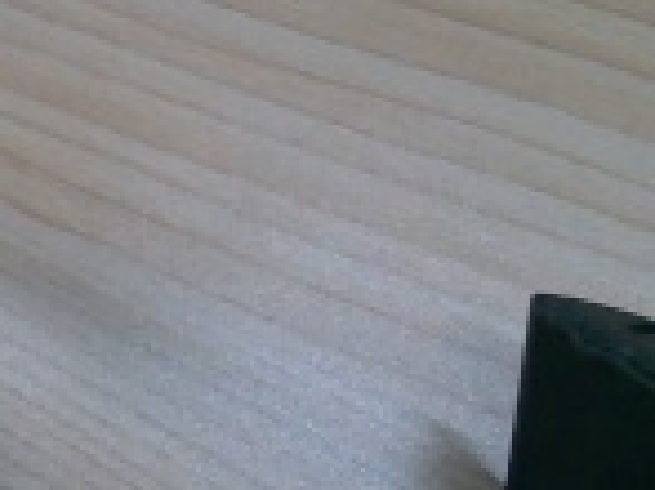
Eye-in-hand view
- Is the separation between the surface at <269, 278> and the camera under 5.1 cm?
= no
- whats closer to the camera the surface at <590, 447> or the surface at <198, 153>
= surface at <590, 447>
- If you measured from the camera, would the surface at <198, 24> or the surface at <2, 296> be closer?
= surface at <2, 296>
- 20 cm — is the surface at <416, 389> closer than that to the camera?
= yes
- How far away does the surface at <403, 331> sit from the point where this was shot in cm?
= 12.4
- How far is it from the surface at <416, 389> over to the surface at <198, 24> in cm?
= 6.3
